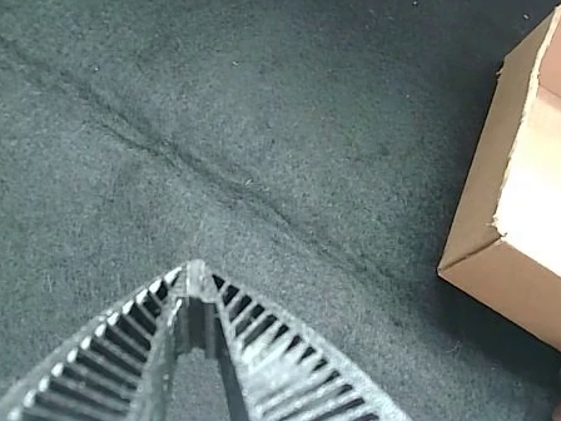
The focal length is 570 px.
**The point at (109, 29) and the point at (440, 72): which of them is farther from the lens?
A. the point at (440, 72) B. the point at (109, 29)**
A

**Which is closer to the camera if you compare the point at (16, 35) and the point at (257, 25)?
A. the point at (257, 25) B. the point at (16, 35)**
B

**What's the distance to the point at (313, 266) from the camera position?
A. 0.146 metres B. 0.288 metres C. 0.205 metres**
C

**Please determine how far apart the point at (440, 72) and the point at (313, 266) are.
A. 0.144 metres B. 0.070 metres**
A

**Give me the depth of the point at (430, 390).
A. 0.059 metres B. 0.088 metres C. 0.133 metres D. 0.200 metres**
D

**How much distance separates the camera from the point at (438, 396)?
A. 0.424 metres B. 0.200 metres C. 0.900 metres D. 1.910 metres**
B

